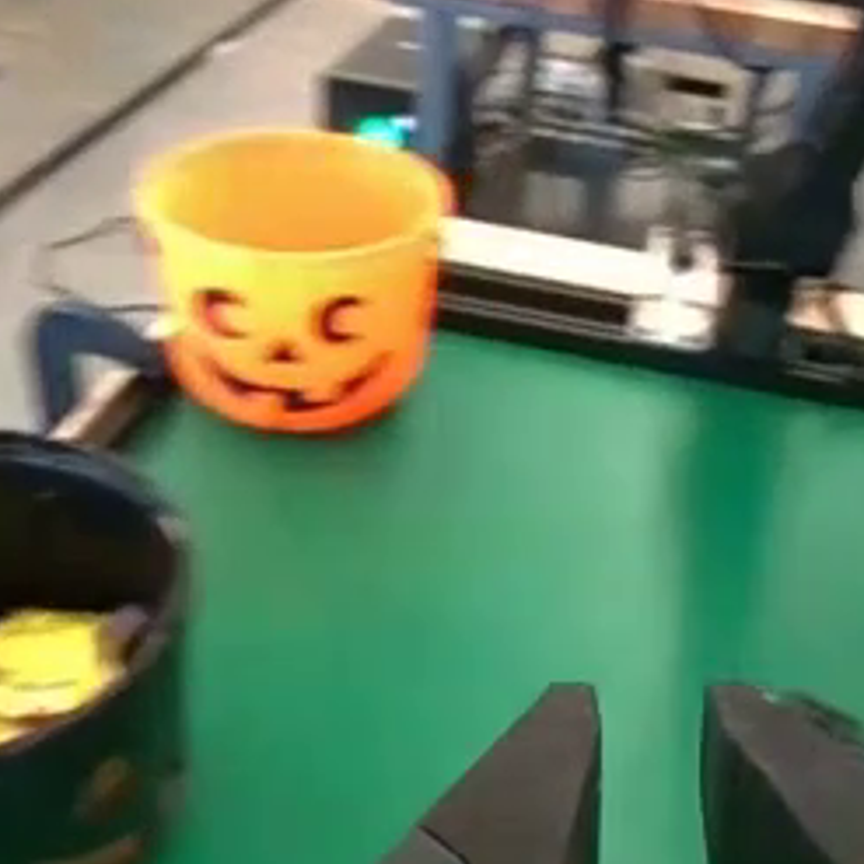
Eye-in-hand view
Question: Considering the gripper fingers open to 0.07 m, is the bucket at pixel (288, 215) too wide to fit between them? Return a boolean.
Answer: true

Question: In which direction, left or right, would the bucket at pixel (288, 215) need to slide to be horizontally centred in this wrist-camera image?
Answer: right

